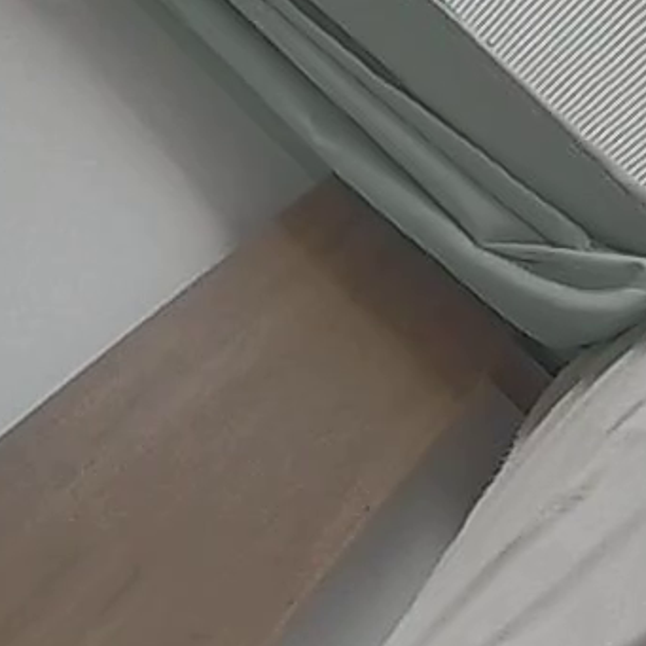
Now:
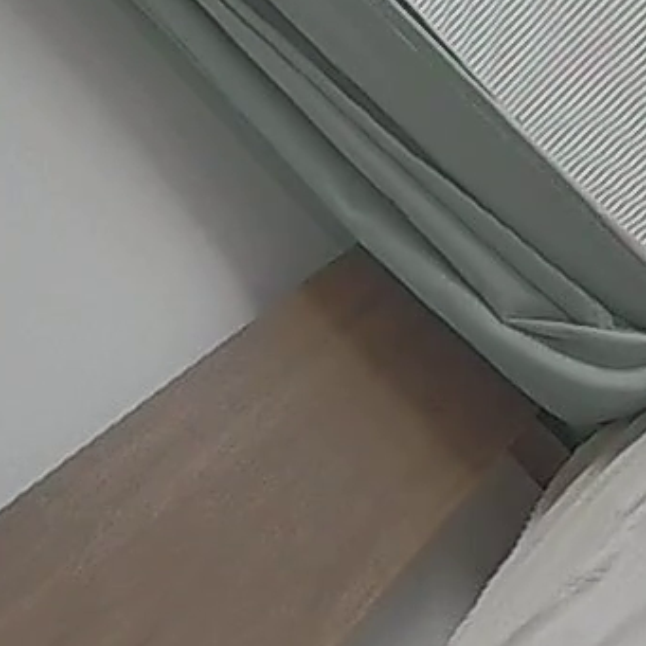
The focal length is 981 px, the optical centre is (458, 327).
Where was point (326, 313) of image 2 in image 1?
[303, 244]
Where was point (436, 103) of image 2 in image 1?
[406, 28]
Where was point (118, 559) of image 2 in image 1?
[102, 496]
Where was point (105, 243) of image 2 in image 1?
[77, 182]
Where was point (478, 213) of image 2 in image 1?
[452, 138]
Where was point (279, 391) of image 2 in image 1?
[258, 323]
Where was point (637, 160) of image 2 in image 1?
[610, 80]
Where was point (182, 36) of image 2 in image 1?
out of view
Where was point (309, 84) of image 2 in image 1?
[278, 14]
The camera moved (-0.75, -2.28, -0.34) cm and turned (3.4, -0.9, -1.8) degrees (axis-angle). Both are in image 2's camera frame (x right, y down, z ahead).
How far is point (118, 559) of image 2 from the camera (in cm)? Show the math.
Same point in image 1: (102, 496)
Lens distortion: too large to triangulate
Depth ≈ 110.3 cm
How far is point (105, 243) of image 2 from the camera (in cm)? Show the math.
Same point in image 1: (77, 182)
Lens distortion: too large to triangulate
Depth ≈ 134.7 cm
